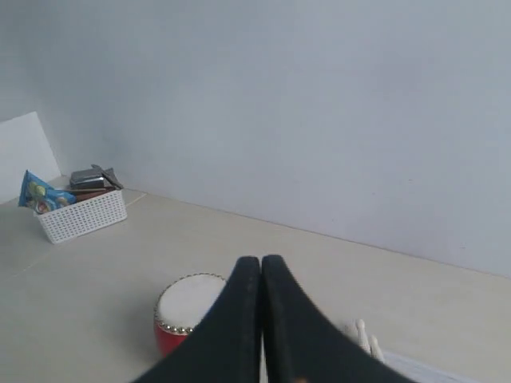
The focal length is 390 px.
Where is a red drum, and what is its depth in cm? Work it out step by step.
Location: (182, 313)
Endpoints: (155, 336), (209, 273)
Apparent span = √((209 − 155)² + (336 − 273)²) = 83 px
True span ≈ 12.2 cm
Distance from the camera = focal length × true span / apparent span = 390 × 12.2 / 83 = 57.3 cm
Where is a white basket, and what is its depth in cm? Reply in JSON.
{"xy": [81, 211], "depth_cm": 103.3}
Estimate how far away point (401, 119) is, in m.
0.66
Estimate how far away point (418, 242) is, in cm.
76.1
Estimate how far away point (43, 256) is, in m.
0.99
